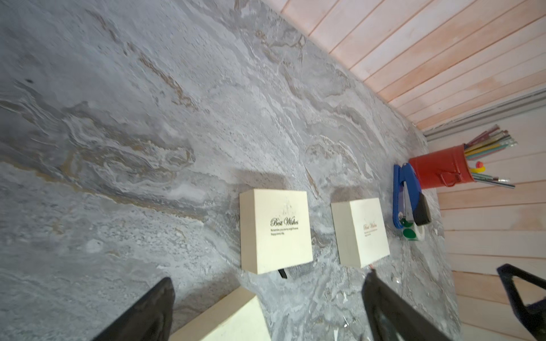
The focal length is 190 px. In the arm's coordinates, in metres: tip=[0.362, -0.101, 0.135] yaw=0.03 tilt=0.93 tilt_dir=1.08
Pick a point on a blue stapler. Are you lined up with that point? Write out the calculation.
Blue stapler: at (410, 206)
Where the gripper would land if lowered vertically: (201, 260)
Error right in the image ≈ 0.431 m
Error up in the image ≈ 0.080 m
Image right, in the arm's axes = (cos(yaw), sin(yaw)) = (cos(0.03), sin(0.03)) = (1.000, 0.030)
Image up, in the arm's axes = (-sin(yaw), cos(yaw)) = (-0.030, 1.000)
Move = error right * image right + error up * image up = 0.431 * (1.000, 0.030) + 0.080 * (-0.030, 1.000) = (0.429, 0.093) m
Goal = tip + move = (0.362, -0.101) + (0.429, 0.093) = (0.791, -0.008) m
Length of the move = sqrt(0.429^2 + 0.093^2) = 0.439 m
Lined up (within 0.02 m)? 0.439 >= 0.02, so no
